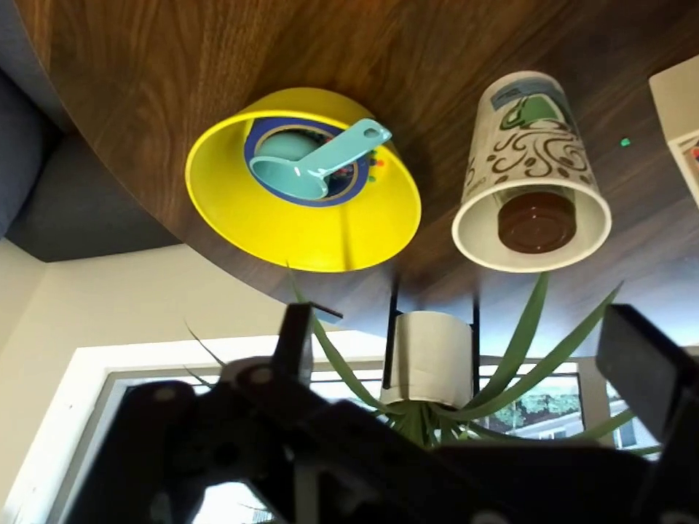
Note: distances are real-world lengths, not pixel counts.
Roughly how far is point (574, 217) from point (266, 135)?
0.221m

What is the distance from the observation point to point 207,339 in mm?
1294

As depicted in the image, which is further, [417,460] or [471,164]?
[471,164]

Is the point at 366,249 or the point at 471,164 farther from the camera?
the point at 366,249

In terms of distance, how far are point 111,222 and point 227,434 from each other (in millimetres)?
1388

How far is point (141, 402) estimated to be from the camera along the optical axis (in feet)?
0.337

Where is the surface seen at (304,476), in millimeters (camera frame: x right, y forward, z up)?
(-8, 95, -38)

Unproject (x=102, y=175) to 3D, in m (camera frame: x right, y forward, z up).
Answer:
(-0.599, 1.304, 0.211)

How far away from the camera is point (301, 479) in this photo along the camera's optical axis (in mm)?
96

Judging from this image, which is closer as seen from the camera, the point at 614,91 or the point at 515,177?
the point at 515,177

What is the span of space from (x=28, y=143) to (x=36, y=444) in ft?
2.396

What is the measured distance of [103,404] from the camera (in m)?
1.460

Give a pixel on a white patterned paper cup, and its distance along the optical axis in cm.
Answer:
(528, 145), 30.5 cm

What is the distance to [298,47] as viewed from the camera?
366mm

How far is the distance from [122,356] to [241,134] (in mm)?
1183

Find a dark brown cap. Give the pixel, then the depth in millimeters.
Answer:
(536, 221), 303 millimeters

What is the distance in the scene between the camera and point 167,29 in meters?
0.369

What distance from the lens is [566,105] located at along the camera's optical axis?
0.352 meters

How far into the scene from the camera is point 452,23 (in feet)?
1.104
